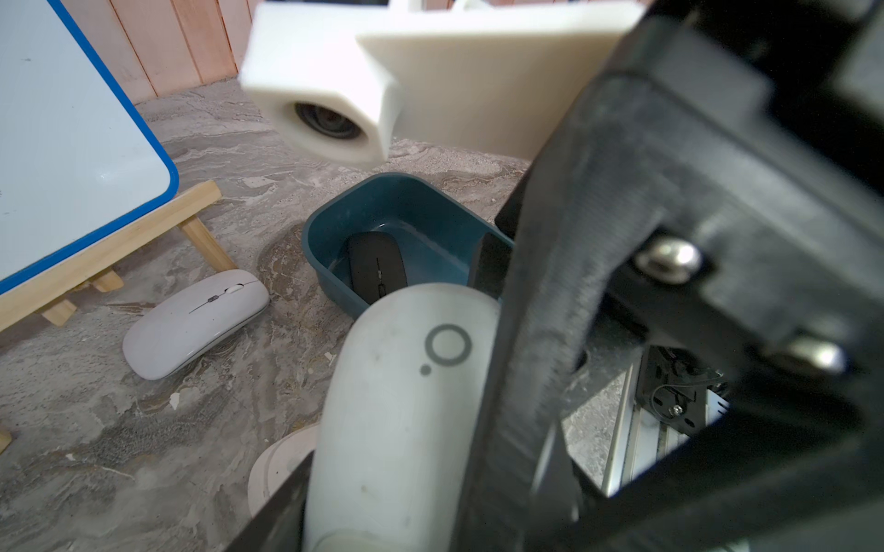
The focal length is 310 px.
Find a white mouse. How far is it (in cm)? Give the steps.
Pixel: (210, 309)
Edges: (177, 293), (211, 347)
Apparent span = √((211 - 177)² + (347 - 293)²) = 64 px
Actual span ≈ 5.5 cm
Depth = focal length × actual span / apparent span = 310 × 5.5 / 64 = 26.6 cm
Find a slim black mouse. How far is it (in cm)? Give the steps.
Pixel: (373, 248)
Edges: (350, 270), (402, 263)
Apparent span = √((402 - 350)² + (270 - 263)²) = 52 px
Actual span ≈ 5.5 cm
Depth = focal length × actual span / apparent span = 310 × 5.5 / 52 = 32.8 cm
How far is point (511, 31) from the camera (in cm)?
6.0
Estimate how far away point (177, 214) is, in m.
0.236
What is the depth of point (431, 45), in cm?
6.4
